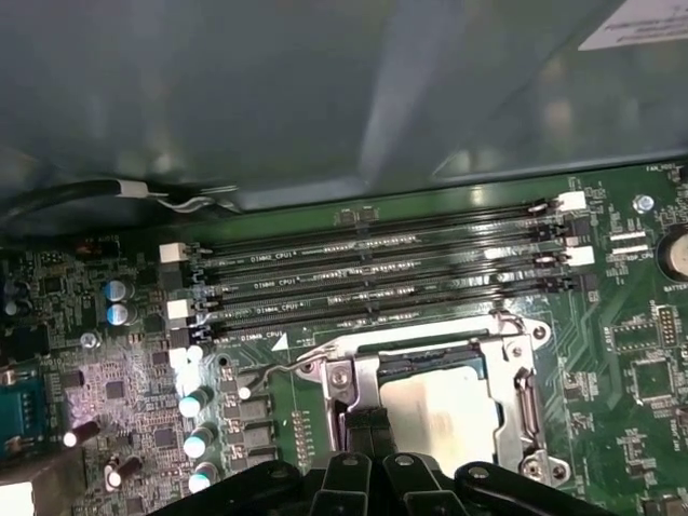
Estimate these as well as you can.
Prompt: Please report the distance between the lens and the green board seen at (614, 323).
Response: 6.8 inches

Prompt: How far from the camera would you say the metal cover seen at (526, 401) is?
Response: 6.5 inches

Prompt: In terms of distance to the camera, which is greater: the socket seen at (431, 356) or point (365, 53)?
Response: the socket seen at (431, 356)

Prompt: Compare point (416, 85) with point (108, 279): which one is closer to the camera?
Response: point (416, 85)

Prompt: Work out which of point (308, 52) and point (37, 485) is closer to the camera.
Response: point (308, 52)

Prompt: depth from camera for point (598, 499)
Response: 6.7 inches

Prompt: Point (581, 90) — depth?
Response: 3.6 inches

